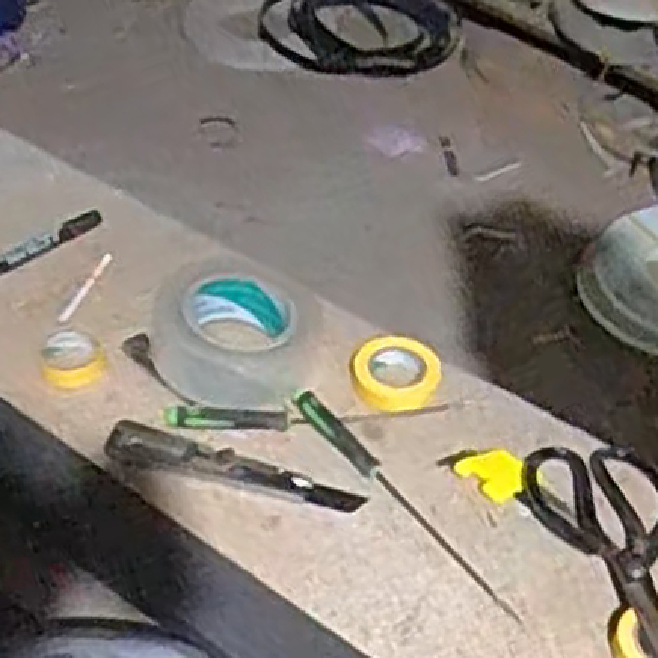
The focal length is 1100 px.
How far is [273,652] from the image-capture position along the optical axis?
615 mm

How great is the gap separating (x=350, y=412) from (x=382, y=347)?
0.06 metres

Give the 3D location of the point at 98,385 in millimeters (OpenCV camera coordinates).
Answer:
(-170, 42, 816)

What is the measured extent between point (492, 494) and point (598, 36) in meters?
2.19

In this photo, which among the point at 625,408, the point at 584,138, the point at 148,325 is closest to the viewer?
the point at 148,325

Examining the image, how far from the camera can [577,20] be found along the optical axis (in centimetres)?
274.2

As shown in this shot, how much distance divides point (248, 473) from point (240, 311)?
13.6cm

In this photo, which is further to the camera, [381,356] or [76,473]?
[381,356]

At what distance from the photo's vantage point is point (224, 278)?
855 mm

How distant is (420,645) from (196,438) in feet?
0.73

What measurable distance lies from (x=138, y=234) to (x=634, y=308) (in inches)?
58.31

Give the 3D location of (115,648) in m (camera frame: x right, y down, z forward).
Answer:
(-0.119, 0.178, 0.607)

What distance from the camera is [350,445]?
79.4 cm

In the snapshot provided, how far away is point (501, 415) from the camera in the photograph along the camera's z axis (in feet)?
2.70

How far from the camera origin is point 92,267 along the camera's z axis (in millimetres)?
912

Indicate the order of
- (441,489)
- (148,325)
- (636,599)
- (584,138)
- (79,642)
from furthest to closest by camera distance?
(584,138)
(148,325)
(441,489)
(636,599)
(79,642)

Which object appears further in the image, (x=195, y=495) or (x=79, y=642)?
(x=195, y=495)

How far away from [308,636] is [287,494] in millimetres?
165

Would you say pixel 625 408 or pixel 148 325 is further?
pixel 625 408

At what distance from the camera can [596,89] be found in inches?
105.09

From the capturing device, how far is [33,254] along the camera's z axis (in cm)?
91.4

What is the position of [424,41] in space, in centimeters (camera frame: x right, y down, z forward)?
(23.9, -71.5, 278.6)

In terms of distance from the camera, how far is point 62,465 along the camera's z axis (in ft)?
2.33
